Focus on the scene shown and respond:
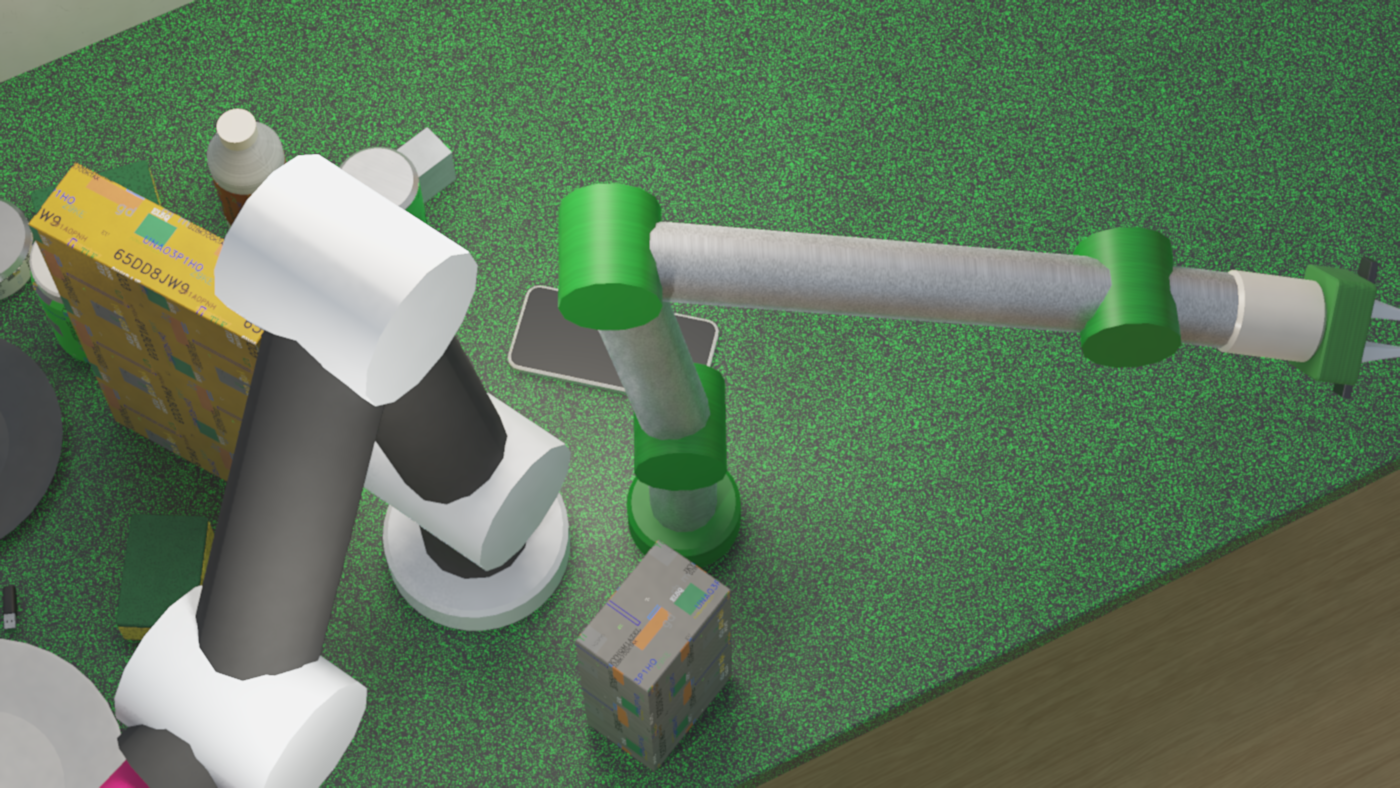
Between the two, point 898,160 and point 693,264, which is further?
point 898,160

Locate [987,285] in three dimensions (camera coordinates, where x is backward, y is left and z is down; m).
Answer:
(-1.961, -0.190, -0.072)

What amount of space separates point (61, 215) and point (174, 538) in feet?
1.033

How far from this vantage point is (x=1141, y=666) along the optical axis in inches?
118.75

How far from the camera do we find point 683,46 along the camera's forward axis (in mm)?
2505

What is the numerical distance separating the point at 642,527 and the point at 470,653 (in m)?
0.162

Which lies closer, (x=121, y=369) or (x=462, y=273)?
(x=462, y=273)

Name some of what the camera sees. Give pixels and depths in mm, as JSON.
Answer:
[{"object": "block", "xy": [430, 162], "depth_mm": 2409}, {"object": "plug", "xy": [9, 607], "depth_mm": 2279}]

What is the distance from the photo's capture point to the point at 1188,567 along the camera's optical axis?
90.76 inches

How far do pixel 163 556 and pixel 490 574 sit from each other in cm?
25.2

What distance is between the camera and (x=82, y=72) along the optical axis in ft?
8.209

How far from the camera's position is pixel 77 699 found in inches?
88.10

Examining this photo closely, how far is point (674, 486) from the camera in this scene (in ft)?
7.117

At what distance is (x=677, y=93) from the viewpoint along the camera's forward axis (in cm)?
248.5

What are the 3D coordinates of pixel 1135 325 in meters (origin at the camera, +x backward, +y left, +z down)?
(-1.967, -0.288, -0.045)

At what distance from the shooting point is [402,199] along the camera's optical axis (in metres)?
2.304

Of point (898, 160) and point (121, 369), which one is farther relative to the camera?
point (898, 160)

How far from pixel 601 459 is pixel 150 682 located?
1.858 ft
